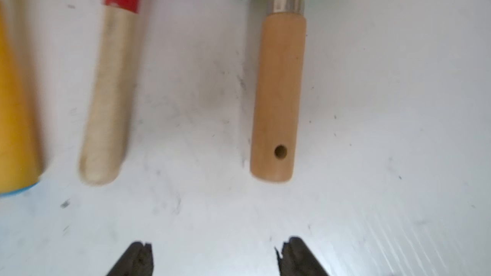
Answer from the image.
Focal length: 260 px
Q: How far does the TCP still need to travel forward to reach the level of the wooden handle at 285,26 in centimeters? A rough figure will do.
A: 7
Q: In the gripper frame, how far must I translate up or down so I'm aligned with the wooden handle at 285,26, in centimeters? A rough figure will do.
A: 7 up
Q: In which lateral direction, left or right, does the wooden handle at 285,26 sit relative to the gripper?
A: right
